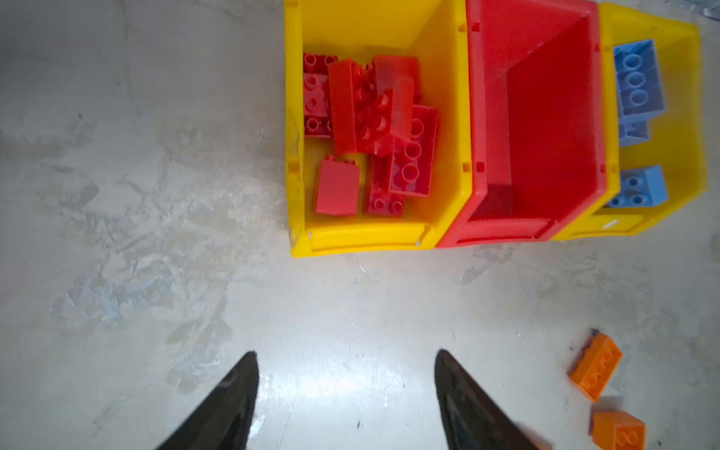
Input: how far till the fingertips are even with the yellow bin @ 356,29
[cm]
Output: 17.6 centimeters.
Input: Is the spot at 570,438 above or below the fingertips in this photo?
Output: Below.
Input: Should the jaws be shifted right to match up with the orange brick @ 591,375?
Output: Yes.
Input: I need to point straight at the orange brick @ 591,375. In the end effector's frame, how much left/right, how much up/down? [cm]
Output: 26.8 centimeters to the right, 18.1 centimeters down.
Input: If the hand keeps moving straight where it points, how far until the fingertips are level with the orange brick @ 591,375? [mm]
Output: 110 millimeters.
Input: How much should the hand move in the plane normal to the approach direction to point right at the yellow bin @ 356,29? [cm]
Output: 0.7 centimeters to the right, 12.3 centimeters up.
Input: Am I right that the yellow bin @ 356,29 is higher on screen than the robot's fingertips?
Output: Yes.
